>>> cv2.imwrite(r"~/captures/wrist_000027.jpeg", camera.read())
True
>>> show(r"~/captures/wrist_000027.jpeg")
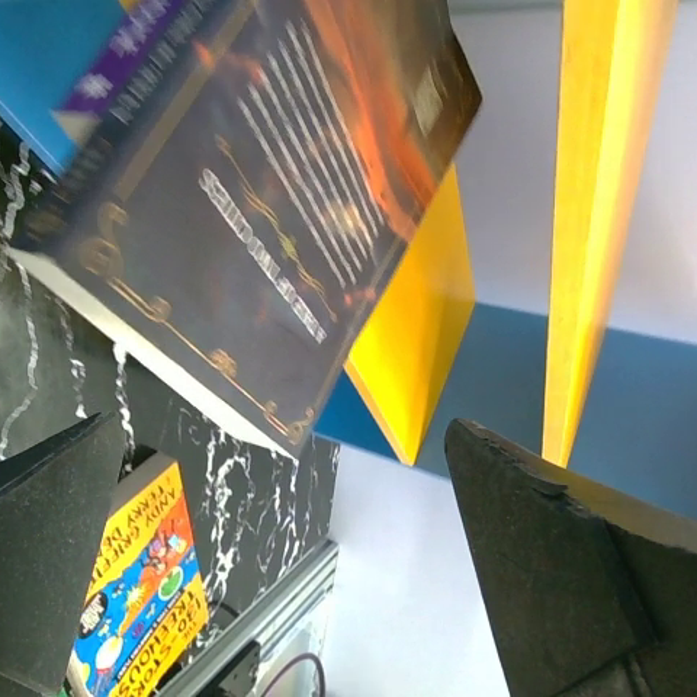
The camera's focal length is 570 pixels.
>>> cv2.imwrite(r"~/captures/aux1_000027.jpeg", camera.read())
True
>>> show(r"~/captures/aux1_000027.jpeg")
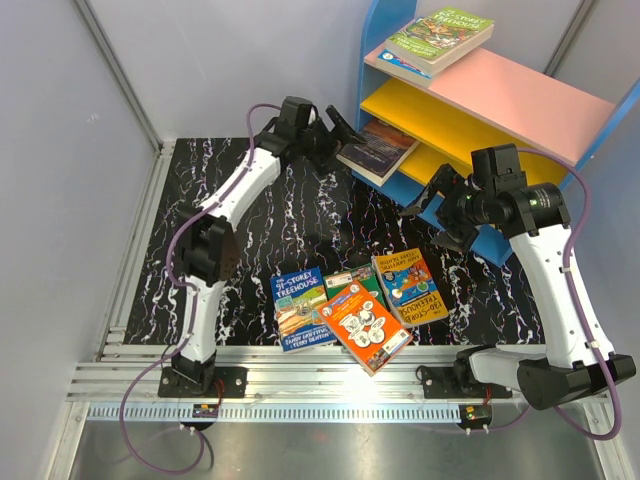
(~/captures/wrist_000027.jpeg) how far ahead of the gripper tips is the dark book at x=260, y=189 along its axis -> 7.2 cm
